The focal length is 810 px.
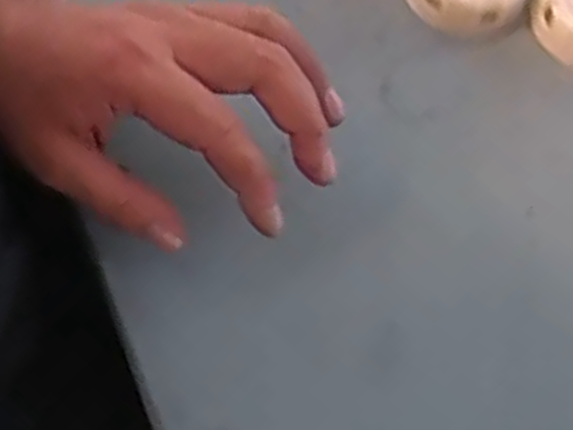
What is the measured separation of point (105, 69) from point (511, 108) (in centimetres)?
20.8

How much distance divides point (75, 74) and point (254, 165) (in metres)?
0.075

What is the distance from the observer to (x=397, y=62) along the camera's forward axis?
0.428 m

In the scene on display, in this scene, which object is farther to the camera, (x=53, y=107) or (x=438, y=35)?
(x=438, y=35)

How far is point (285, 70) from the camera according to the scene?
1.038 ft

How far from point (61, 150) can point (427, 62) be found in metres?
0.199

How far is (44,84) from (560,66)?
0.864ft

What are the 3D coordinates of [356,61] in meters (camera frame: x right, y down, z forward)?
(0.035, -0.078, 0.429)

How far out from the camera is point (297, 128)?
323 millimetres

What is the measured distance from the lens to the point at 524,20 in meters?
0.455

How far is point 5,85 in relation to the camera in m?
0.312

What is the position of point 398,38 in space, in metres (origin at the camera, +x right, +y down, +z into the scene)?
(0.057, -0.090, 0.435)

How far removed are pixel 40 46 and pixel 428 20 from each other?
0.706 ft

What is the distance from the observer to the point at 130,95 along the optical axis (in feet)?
0.988

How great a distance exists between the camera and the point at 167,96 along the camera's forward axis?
0.300m

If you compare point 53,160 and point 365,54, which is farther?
point 365,54

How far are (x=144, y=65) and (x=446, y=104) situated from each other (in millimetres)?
171

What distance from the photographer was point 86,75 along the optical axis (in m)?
0.302

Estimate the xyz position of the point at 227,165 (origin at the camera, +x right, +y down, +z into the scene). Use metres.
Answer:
(-0.023, -0.019, 0.312)

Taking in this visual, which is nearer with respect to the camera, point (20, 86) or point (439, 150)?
point (20, 86)

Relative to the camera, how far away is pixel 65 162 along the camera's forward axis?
0.321 meters
